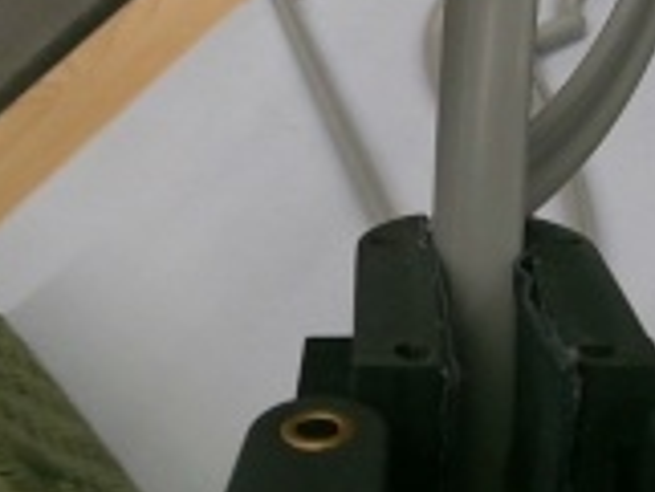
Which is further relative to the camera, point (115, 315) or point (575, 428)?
point (115, 315)

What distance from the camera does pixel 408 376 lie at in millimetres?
78

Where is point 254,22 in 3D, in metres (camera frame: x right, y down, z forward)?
(-0.040, -0.126, 0.498)

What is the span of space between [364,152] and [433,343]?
0.354 metres

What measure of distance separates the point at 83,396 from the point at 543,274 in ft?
1.145

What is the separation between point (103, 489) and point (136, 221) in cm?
15.9

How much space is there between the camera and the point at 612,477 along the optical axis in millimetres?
77

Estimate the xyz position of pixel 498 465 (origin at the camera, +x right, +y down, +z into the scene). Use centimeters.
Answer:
(1.8, 2.3, 9.3)

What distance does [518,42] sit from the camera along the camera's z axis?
0.093 meters

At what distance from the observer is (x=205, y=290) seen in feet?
1.372

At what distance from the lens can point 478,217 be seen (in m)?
0.095

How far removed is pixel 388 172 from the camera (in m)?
0.420

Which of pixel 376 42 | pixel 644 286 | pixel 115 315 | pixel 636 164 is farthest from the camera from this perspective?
pixel 376 42

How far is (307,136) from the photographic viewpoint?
0.446m

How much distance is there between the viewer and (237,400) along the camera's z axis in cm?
38.3

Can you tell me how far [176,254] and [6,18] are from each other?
1.325 m

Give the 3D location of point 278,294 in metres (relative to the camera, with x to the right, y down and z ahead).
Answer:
(-0.021, 0.022, 0.404)

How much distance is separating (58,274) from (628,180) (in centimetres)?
27.8

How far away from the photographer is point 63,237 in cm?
46.2

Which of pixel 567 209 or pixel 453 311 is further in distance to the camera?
pixel 567 209

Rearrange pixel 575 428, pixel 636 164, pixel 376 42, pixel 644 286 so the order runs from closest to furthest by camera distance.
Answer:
1. pixel 575 428
2. pixel 644 286
3. pixel 636 164
4. pixel 376 42

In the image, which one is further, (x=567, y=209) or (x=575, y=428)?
(x=567, y=209)

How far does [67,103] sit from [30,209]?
0.291 ft
